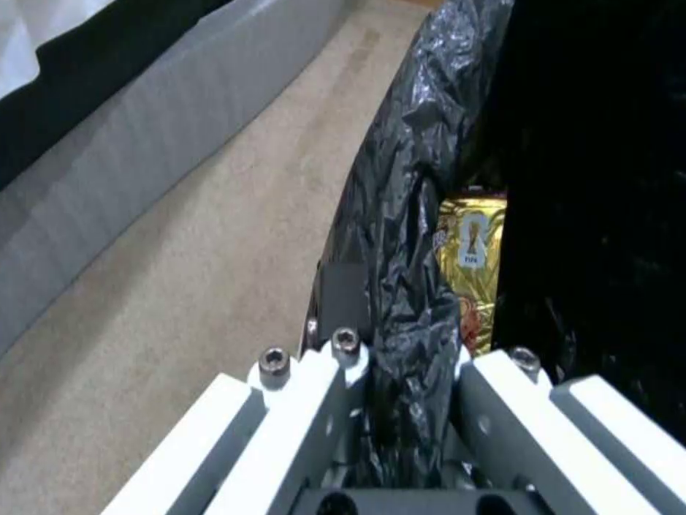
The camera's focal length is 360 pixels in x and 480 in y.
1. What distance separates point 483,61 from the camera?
5.2 in.
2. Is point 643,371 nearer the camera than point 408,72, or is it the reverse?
Point 408,72.
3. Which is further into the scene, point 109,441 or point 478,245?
Point 109,441.
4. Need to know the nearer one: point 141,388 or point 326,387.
Point 326,387.
